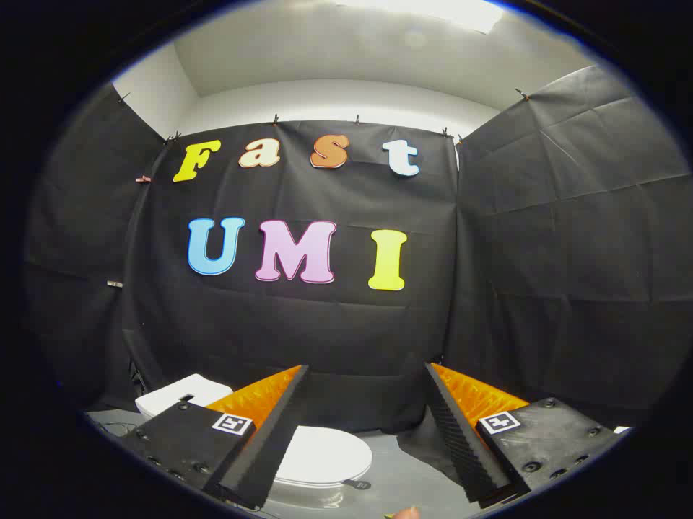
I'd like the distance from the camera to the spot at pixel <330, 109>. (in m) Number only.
1.241

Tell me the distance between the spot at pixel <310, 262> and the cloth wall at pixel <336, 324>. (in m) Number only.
0.345

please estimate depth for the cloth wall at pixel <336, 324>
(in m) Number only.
1.018

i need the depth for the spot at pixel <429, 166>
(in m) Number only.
1.135

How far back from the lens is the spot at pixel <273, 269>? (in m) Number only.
1.036

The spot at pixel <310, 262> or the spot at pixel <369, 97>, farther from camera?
spot at pixel <369, 97>

